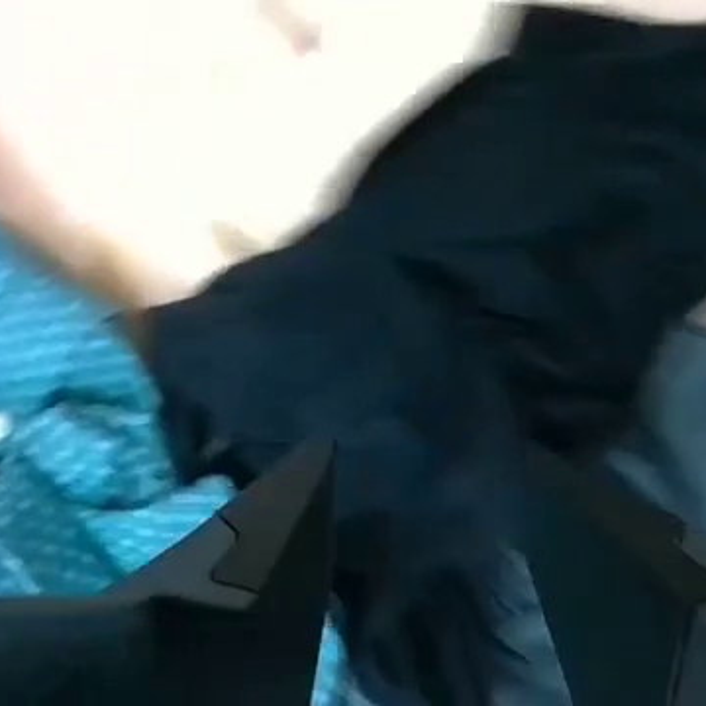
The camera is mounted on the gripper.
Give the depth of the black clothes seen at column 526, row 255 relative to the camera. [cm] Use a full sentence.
Looking through the camera, the black clothes seen at column 526, row 255 is about 19.3 centimeters away.
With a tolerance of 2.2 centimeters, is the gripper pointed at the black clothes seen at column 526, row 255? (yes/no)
no
